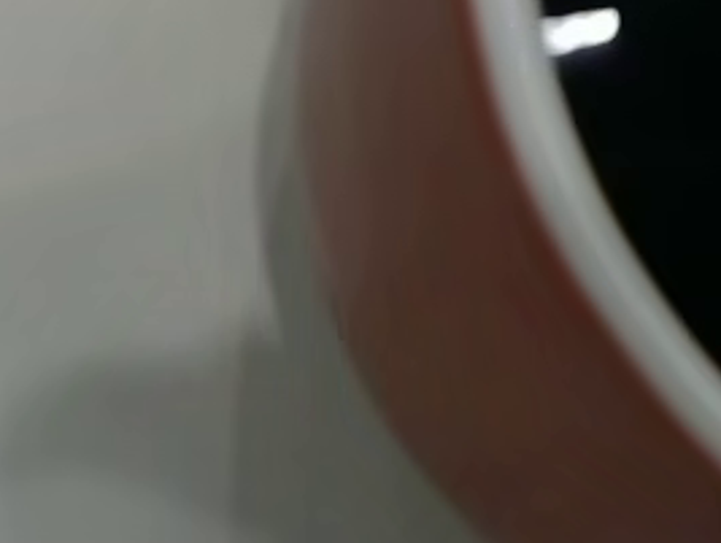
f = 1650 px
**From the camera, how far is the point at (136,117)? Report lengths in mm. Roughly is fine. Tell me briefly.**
The distance between the lens and the point at (136,117) is 177 millimetres.

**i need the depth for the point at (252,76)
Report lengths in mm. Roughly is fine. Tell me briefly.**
The estimated depth of the point at (252,76) from the camera is 178 millimetres.

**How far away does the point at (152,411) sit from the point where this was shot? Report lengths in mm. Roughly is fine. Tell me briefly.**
The point at (152,411) lies at roughly 174 millimetres from the camera.

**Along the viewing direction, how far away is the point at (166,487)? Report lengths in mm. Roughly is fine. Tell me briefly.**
The camera sees the point at (166,487) at a depth of 173 millimetres.

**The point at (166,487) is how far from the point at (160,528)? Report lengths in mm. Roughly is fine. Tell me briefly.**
The distance from the point at (160,528) to the point at (166,487) is 4 millimetres.

